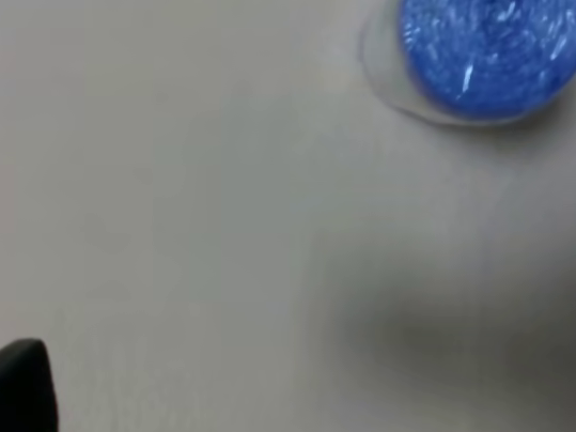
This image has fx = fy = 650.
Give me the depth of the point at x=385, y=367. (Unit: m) 0.305 m
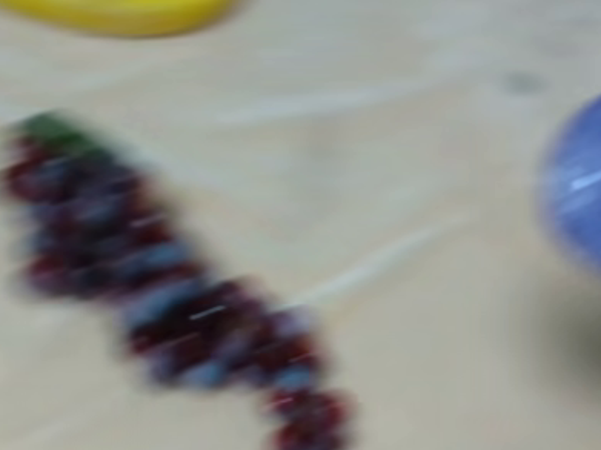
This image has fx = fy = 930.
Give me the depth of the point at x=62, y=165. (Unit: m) 0.448 m
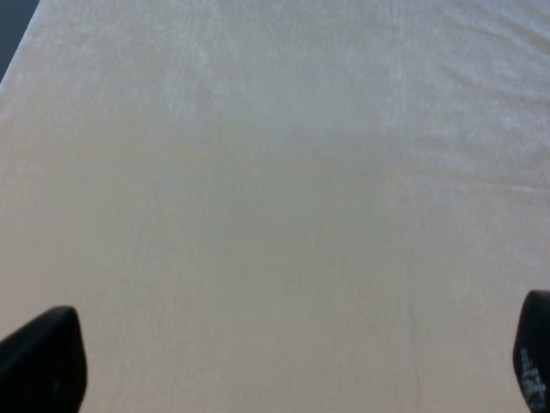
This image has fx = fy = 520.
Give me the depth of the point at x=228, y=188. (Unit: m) 0.431 m
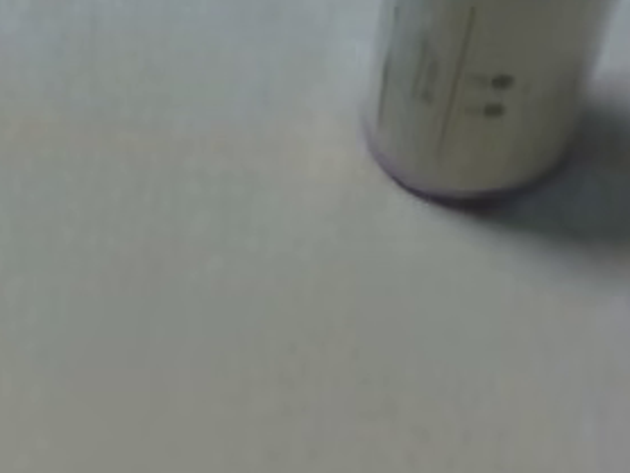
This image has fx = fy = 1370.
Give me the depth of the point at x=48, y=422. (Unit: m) 0.383 m
